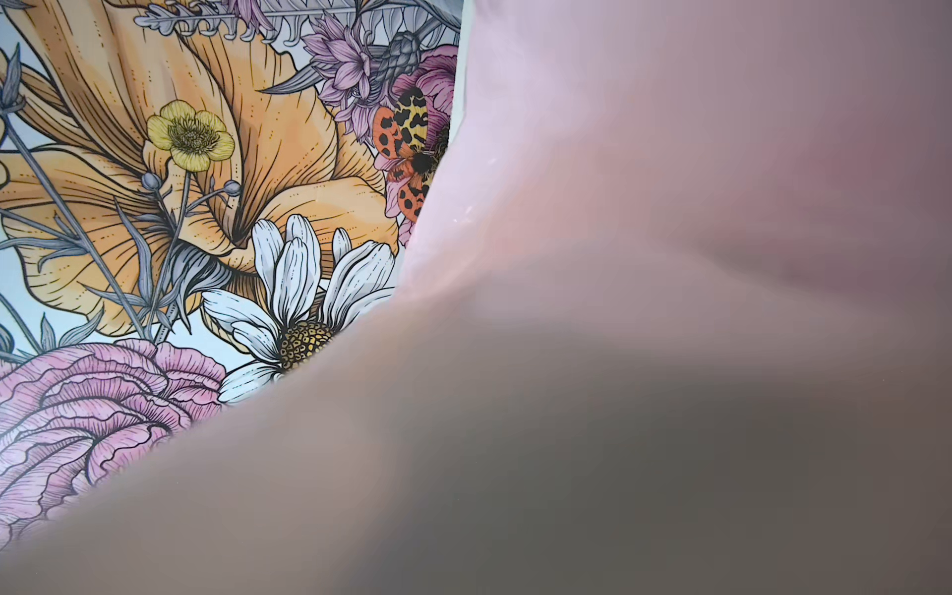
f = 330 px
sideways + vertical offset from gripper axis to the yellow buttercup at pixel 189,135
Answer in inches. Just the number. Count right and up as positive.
[-10.6, 3.5]

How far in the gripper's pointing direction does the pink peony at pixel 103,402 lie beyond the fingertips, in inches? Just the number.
8.2

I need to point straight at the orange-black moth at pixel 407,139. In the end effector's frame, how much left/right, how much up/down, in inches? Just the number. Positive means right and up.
[-2.8, 3.3]

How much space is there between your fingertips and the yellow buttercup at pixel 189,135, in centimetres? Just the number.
41.9

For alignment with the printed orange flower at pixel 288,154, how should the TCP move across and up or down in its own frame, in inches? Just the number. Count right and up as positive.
[-7.6, 2.8]

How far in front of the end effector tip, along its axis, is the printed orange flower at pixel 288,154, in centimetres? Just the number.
34.6

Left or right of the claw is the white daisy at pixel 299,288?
left

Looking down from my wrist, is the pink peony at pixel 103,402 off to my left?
Yes

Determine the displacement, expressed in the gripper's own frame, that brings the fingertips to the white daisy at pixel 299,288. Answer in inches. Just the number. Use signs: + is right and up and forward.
[-7.8, -2.6, 12.4]

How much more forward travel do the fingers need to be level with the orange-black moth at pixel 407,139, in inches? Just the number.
16.4

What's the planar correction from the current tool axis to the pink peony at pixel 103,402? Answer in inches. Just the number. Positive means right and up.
[-14.5, -5.5]

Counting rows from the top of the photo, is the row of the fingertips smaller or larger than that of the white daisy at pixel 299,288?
Larger

